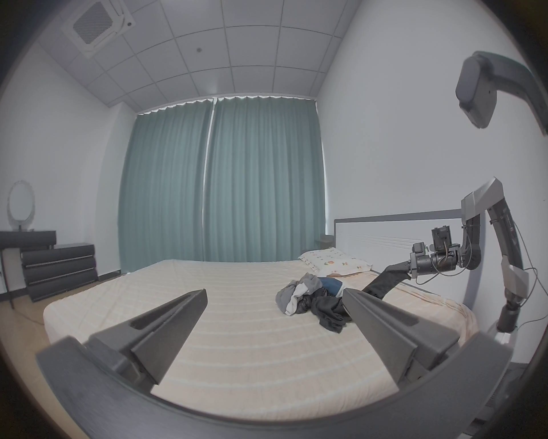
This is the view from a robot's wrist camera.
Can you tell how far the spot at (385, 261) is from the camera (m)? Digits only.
0.88
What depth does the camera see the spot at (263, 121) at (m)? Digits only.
2.00
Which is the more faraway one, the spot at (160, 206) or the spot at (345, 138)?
spot at (160, 206)
